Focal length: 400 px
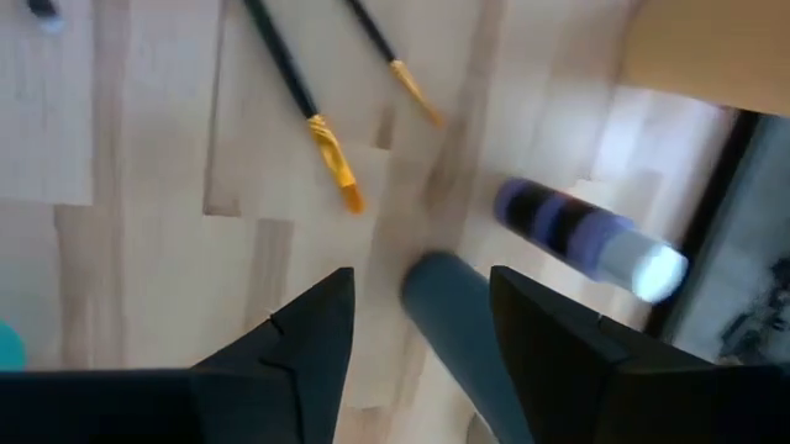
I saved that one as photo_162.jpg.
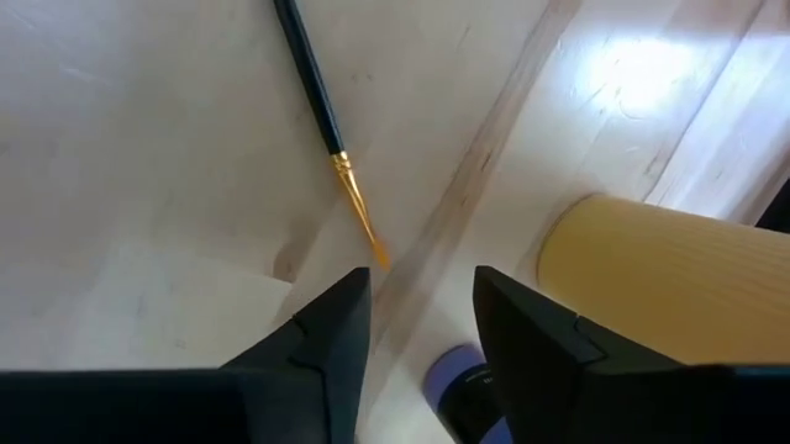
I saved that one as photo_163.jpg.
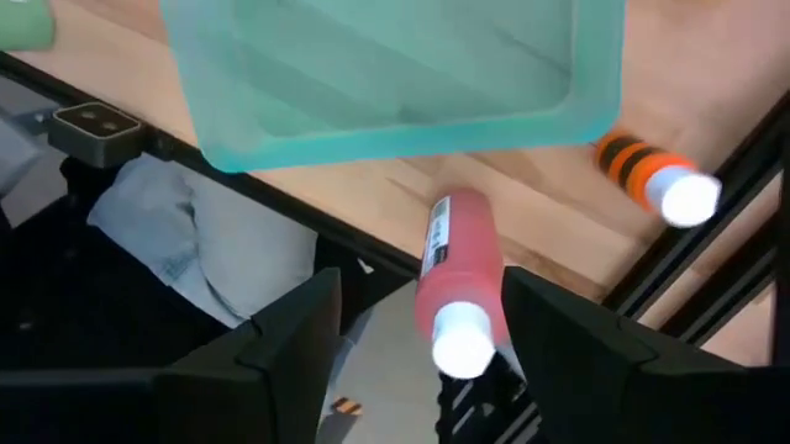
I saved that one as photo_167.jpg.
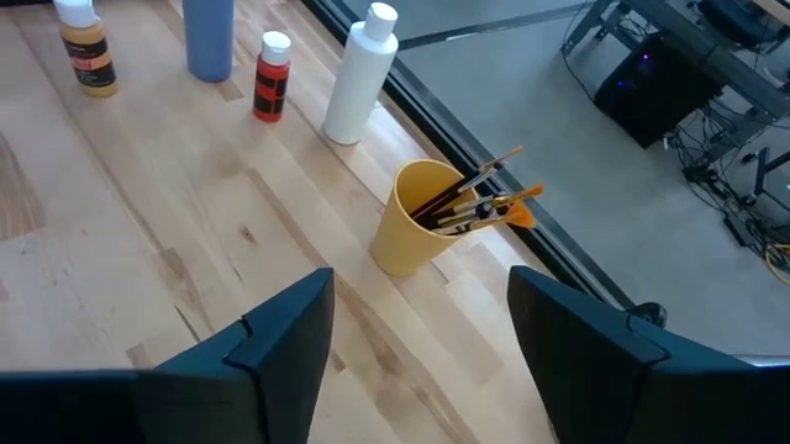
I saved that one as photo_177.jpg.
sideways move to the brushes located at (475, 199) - right by 2in
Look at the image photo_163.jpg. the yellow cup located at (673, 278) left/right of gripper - right
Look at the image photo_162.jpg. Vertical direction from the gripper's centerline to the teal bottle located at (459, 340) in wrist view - down
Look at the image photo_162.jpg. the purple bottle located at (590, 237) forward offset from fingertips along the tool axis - 3in
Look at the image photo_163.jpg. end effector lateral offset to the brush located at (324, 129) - left by 1in
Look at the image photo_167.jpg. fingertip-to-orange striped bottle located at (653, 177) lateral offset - right by 5in
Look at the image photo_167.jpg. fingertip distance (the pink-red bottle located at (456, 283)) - 4in
